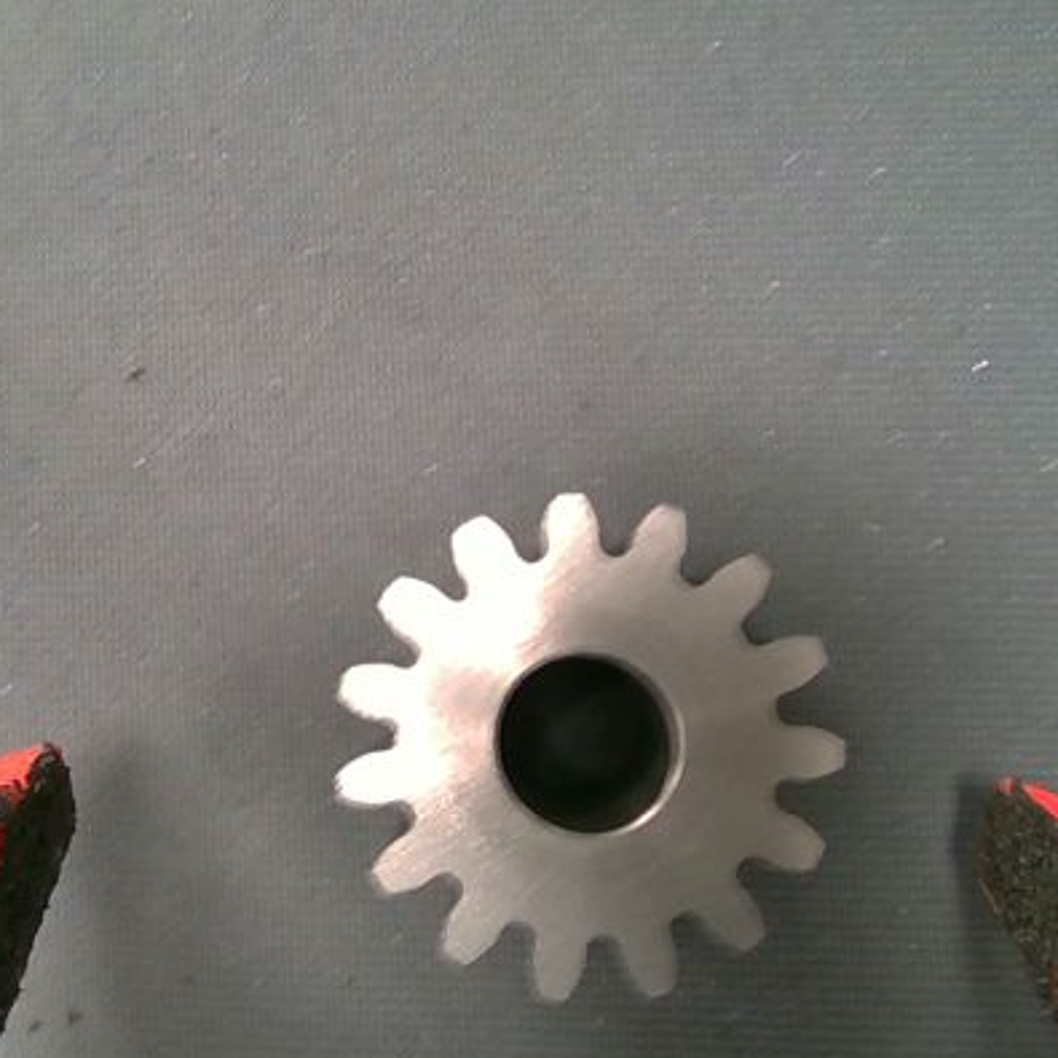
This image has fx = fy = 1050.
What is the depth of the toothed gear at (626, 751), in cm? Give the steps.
Physical size ≈ 4.5 cm
Edge pixels: (394, 739), (841, 763)
Apparent size = √((841 − 394)² + (763 − 739)²) = 448 px
Depth = focal length × physical size / apparent size = 1050 × 4.5 / 448 = 10.5 cm
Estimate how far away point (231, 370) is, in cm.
11.4
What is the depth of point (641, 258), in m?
0.11
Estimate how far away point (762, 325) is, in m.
0.11
